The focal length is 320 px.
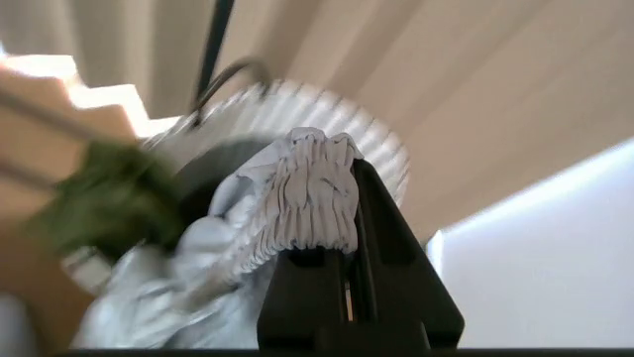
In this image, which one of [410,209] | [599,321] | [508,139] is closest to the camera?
[599,321]

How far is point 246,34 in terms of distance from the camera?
0.678m

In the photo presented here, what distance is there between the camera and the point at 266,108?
0.560 metres

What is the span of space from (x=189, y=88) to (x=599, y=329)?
1.028 metres

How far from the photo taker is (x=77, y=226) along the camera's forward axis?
1.068 feet

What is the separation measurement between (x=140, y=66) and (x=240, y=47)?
11.80 inches

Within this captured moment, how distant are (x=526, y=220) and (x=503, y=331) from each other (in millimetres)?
268

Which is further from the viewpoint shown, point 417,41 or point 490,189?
point 490,189

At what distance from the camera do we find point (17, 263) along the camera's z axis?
606 millimetres

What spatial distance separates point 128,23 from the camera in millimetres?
702

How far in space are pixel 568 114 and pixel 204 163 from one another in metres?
0.740

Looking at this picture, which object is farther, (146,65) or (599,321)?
(146,65)

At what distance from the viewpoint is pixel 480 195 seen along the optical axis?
886mm

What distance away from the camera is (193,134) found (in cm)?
46.9

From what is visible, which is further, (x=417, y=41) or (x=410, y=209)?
(x=410, y=209)

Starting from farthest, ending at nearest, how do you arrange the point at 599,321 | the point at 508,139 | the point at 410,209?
the point at 410,209
the point at 508,139
the point at 599,321

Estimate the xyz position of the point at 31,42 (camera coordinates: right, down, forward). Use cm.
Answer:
(-69.3, -33.4, 76.5)

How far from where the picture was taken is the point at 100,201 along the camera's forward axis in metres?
0.328

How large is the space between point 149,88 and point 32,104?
25.4 cm

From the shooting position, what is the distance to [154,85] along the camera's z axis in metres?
0.837

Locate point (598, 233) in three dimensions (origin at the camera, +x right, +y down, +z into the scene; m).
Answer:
(0.558, 0.107, 0.629)

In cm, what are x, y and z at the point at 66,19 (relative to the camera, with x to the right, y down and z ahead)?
(-57.4, -36.8, 72.4)

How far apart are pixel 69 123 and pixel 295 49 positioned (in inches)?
22.44
